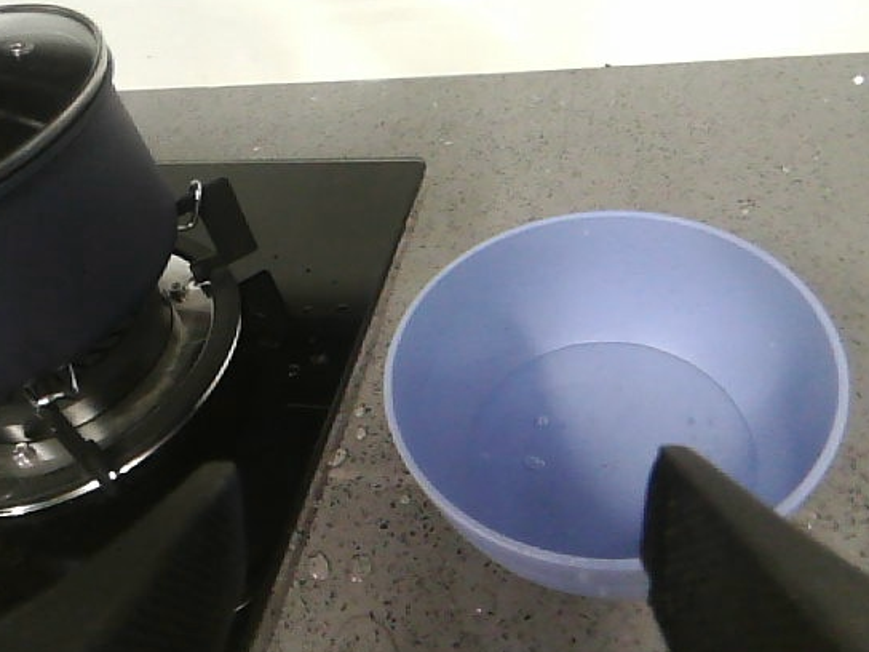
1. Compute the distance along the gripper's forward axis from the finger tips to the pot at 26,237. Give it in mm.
167 millimetres.
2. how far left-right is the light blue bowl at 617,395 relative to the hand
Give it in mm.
72 millimetres to the right.
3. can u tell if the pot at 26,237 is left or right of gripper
Left.
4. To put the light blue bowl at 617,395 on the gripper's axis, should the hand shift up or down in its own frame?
Down.
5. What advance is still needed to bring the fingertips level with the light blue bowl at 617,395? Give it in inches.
7.3 inches.
